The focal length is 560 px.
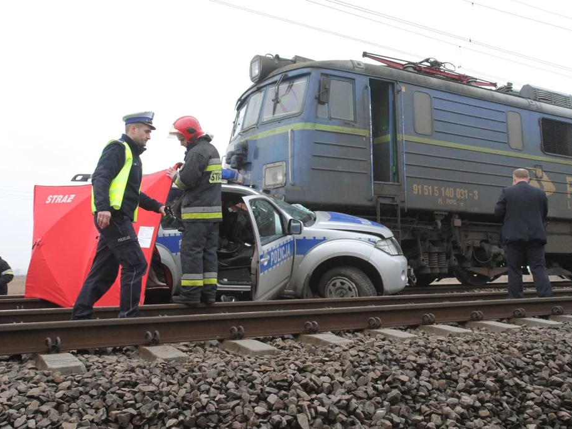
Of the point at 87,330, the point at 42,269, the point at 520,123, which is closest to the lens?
the point at 87,330

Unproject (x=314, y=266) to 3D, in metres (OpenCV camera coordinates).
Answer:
(0.34, 0.61, 6.65)

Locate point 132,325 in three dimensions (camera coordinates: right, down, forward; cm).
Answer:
(-108, 78, 393)

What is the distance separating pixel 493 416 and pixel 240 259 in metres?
4.39

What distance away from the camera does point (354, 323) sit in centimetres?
472

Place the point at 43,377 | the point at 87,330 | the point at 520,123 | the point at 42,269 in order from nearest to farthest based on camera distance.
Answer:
1. the point at 43,377
2. the point at 87,330
3. the point at 42,269
4. the point at 520,123

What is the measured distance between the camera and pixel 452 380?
11.0 feet

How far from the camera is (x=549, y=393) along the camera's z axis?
330 centimetres

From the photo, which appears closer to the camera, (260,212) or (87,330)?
(87,330)

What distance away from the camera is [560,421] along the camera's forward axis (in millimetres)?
3078

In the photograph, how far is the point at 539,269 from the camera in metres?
6.84

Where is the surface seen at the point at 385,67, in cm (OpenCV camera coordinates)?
(176, -259, 983)

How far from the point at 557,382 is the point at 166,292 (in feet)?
15.6

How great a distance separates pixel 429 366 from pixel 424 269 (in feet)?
23.1

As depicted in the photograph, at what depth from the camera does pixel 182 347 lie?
12.3ft

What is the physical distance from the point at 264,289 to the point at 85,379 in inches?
137

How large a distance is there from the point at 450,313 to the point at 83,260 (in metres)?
3.74

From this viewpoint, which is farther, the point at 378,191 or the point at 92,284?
the point at 378,191

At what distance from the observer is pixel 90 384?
2785 mm

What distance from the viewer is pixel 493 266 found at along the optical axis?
11.3m

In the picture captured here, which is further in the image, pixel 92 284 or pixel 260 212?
pixel 260 212

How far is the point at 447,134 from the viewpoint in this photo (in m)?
10.3

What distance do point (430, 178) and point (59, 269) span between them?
652 cm
